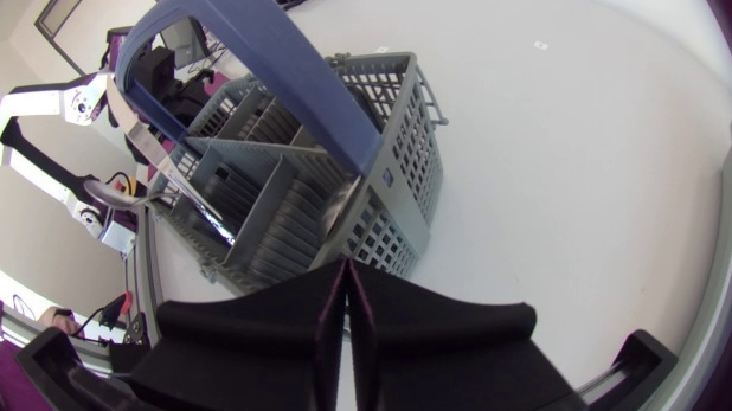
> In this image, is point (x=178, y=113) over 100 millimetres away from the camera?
yep
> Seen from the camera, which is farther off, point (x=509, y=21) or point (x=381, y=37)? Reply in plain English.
In terms of distance to the camera, between point (x=509, y=21) and point (x=381, y=37) the larger belongs to point (x=381, y=37).
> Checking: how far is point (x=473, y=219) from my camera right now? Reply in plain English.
The estimated depth of point (x=473, y=219) from the camera is 198 millimetres.
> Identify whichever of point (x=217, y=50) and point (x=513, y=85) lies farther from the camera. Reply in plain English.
Of point (x=217, y=50) and point (x=513, y=85), the one with the larger depth is point (x=217, y=50).
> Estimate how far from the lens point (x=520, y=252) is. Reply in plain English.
Looking through the camera, point (x=520, y=252) is about 172 millimetres away.
